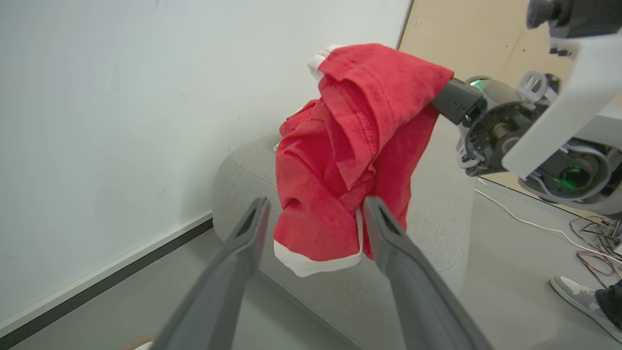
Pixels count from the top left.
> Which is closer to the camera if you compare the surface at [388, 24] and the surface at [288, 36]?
It's the surface at [288, 36].
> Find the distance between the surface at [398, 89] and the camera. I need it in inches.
That's 6.0 inches.
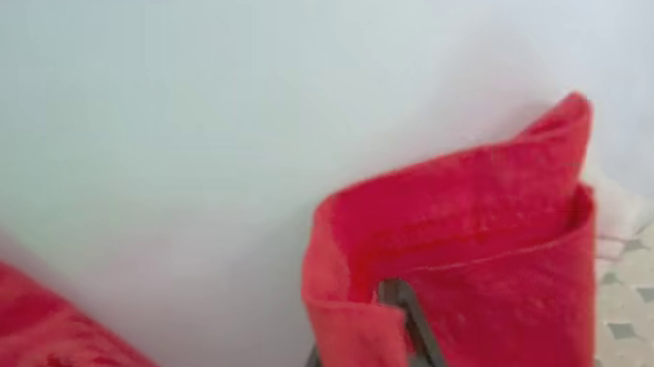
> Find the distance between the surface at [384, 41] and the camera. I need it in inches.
That's 4.3 inches.
